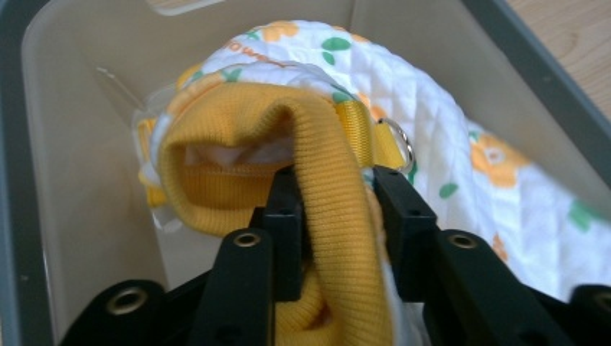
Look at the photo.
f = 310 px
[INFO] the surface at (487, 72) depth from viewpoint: 139 millimeters
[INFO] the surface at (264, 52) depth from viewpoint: 145 millimeters
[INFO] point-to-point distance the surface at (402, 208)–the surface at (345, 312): 29 millimeters
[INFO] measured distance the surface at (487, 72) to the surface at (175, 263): 183 millimeters
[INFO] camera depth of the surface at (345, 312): 76 millimeters
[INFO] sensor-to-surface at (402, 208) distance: 81 millimeters
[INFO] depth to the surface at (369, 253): 77 millimeters
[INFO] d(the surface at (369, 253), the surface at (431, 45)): 137 millimeters
